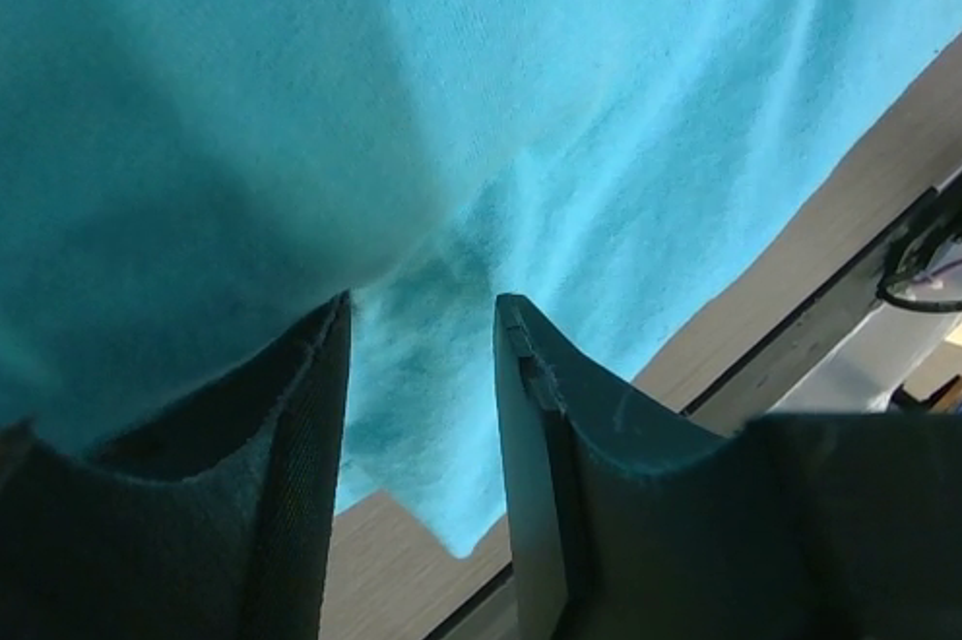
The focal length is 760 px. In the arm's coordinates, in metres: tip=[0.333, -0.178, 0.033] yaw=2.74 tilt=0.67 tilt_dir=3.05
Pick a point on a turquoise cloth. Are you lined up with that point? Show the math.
Turquoise cloth: pixel (216, 35)
Going straight down, the gripper lands at: (403, 279)
Gap right in the picture ≈ -0.027 m
Gap up in the picture ≈ 0.060 m
Picture right, in the arm's axes = (cos(yaw), sin(yaw)) = (cos(2.74), sin(2.74)) = (-0.920, 0.391)
Picture up, in the arm's axes = (-sin(yaw), cos(yaw)) = (-0.391, -0.920)
Move = gap right * picture right + gap up * picture up = -0.027 * (-0.920, 0.391) + 0.060 * (-0.391, -0.920) = (0.001, -0.066) m
Target = tip + move = (0.333, -0.178) + (0.001, -0.066) = (0.334, -0.244) m
Length of the move = sqrt(0.001^2 + (-0.066)^2) = 0.066 m
Lined up (within 0.02 m)? 0.066 >= 0.02, so no
